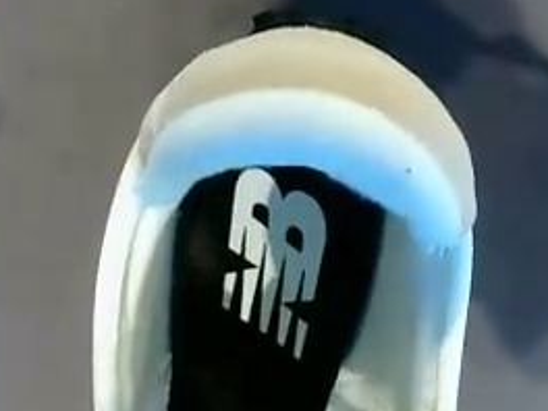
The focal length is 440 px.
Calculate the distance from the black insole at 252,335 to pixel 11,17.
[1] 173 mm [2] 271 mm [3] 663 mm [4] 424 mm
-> 1
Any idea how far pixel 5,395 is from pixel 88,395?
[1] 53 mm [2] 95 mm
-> 1
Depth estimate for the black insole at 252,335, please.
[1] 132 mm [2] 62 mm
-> 1
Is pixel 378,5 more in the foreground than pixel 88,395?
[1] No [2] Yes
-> 2
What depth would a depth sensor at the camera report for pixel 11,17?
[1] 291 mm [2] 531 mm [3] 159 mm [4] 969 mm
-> 3
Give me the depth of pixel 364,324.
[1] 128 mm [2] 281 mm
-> 1
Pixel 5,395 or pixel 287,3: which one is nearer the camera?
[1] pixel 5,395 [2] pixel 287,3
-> 2
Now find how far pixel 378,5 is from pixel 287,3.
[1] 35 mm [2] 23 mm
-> 1
